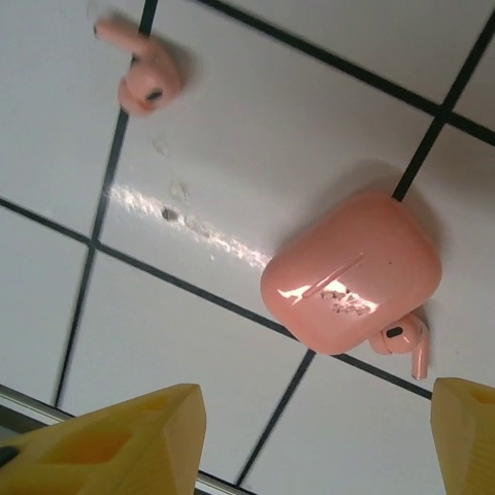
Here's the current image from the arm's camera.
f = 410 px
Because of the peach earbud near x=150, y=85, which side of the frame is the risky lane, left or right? Left.
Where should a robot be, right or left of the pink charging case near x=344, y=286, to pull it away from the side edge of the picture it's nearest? Left.
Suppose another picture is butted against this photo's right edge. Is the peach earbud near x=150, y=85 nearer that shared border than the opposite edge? No.
